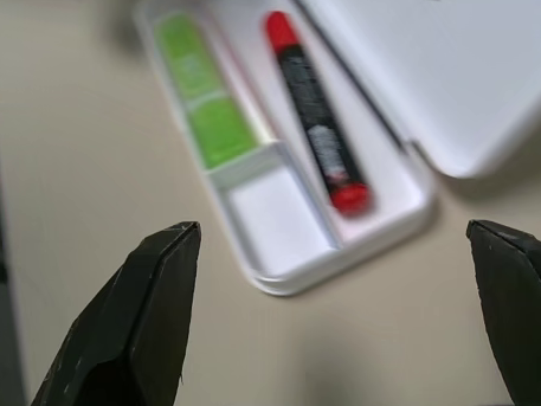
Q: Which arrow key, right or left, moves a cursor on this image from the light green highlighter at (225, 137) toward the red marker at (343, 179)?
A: right
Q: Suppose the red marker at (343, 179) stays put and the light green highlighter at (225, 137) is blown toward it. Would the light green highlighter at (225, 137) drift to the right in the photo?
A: yes
